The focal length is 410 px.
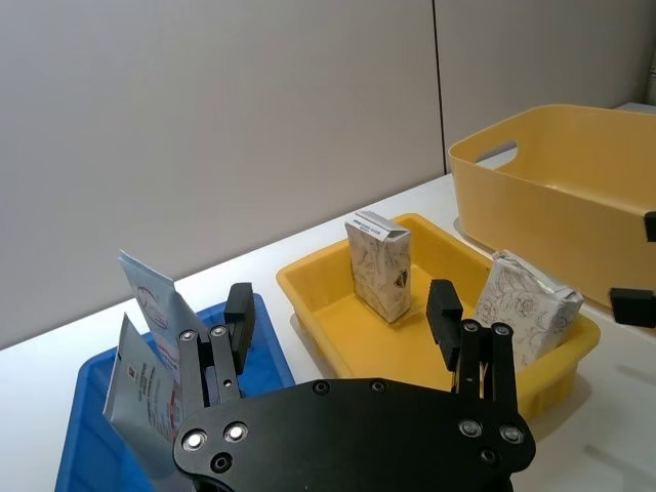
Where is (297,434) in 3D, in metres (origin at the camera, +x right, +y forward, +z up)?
(-0.008, 0.109, -0.051)

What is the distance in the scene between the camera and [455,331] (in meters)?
0.160

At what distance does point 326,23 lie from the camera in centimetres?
52.6

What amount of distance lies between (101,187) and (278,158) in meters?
0.228

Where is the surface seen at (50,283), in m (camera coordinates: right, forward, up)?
(-0.345, 0.500, -0.045)

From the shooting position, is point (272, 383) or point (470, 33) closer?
point (272, 383)

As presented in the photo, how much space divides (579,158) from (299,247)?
0.412 meters

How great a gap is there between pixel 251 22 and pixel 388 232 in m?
0.319

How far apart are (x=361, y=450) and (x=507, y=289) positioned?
9.51 inches

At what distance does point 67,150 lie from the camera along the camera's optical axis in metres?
0.450

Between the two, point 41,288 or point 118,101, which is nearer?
point 118,101

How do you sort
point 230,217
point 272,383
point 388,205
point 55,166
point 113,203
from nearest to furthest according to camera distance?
point 272,383
point 55,166
point 113,203
point 230,217
point 388,205

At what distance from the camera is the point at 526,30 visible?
662 mm

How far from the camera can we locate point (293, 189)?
606mm

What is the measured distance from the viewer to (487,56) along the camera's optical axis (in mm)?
656

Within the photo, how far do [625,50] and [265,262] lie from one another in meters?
0.817

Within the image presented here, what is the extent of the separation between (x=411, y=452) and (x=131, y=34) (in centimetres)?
49.4

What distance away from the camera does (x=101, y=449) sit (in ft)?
1.129

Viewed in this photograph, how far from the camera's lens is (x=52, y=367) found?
470 millimetres

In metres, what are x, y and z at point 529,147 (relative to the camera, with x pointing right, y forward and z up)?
(0.289, 0.572, 0.143)

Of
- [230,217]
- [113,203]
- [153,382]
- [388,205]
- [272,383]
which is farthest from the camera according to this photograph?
[388,205]

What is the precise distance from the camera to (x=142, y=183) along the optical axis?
1.654ft

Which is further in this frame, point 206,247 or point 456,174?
point 206,247
